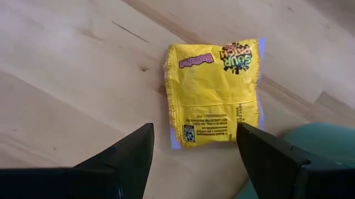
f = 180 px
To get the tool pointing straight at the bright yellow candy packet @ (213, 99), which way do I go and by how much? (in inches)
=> Adjust 0.5 inches to the right and 0.4 inches up.
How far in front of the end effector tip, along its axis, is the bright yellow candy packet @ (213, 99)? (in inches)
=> Around 0.9 inches to go.
